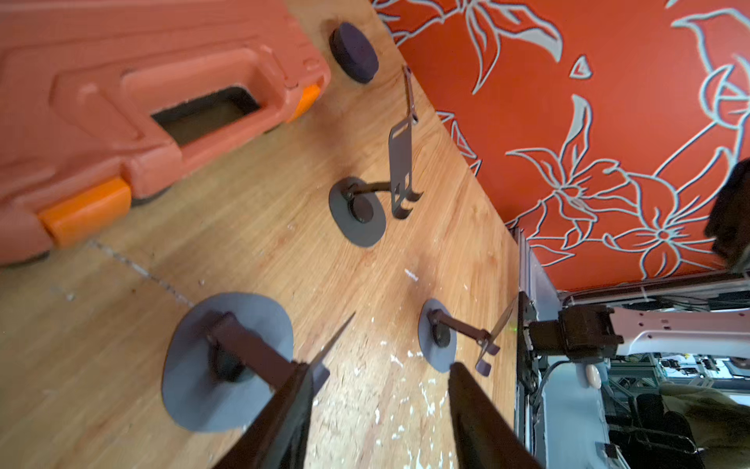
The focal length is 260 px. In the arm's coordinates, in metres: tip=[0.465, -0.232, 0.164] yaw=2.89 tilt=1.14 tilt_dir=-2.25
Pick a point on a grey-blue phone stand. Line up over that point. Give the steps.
Grey-blue phone stand: at (227, 357)
Spot straight below the gripper: (247, 380)
Offset right in the image: about -0.017 m
Offset up in the image: about 0.012 m
Image right, in the arm's axes = (cos(yaw), sin(yaw)) = (cos(2.89), sin(2.89)) = (-0.969, 0.249)
Image up, in the arm's axes = (-sin(yaw), cos(yaw)) = (-0.249, -0.969)
Move = offset right * image right + offset up * image up = -0.017 * (-0.969, 0.249) + 0.012 * (-0.249, -0.969) = (0.013, -0.016) m
Target = tip + move = (0.465, -0.232) + (0.013, -0.016) = (0.478, -0.248) m
Length of the move = sqrt(0.013^2 + (-0.016)^2) = 0.021 m
Lined up already (within 0.02 m)? 0.021 >= 0.02, so no
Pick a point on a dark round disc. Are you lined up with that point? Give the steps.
Dark round disc: at (352, 53)
Spot straight below the gripper: (247, 380)
Offset right in the image: about 0.047 m
Offset up in the image: about 0.392 m
Image right, in the arm's axes = (cos(yaw), sin(yaw)) = (cos(2.89), sin(2.89)) = (-0.969, 0.249)
Image up, in the arm's axes = (-sin(yaw), cos(yaw)) = (-0.249, -0.969)
Move = offset right * image right + offset up * image up = 0.047 * (-0.969, 0.249) + 0.392 * (-0.249, -0.969) = (-0.143, -0.368) m
Target = tip + move = (0.465, -0.232) + (-0.143, -0.368) = (0.322, -0.600) m
Length of the move = sqrt((-0.143)^2 + (-0.368)^2) = 0.395 m
Lined up (within 0.02 m)? 0.395 >= 0.02, so no
